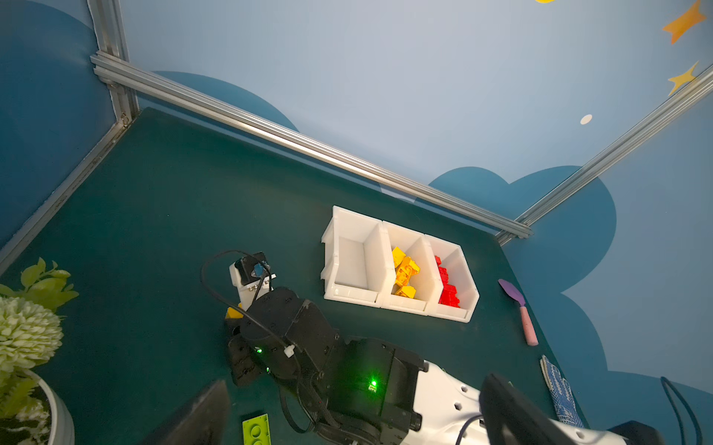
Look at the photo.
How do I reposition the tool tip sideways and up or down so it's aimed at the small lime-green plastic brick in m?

Left: 0.122 m / down: 0.261 m.

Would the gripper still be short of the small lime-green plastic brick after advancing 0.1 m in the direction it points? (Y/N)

Y.

